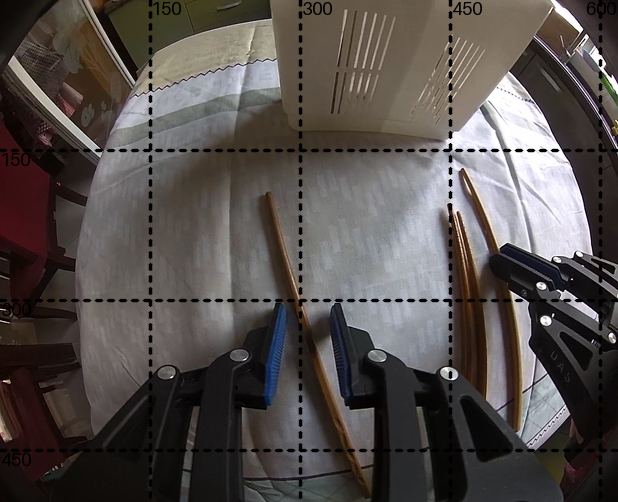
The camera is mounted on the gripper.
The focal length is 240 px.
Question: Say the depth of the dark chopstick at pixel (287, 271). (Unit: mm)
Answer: 133

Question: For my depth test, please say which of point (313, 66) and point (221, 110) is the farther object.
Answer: point (221, 110)

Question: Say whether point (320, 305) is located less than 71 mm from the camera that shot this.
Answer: No.

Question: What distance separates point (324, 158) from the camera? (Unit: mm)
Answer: 149

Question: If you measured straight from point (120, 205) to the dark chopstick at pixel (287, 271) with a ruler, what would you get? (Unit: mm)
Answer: 143

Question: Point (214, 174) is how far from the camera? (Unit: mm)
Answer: 146

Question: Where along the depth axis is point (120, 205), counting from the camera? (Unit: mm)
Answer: 141

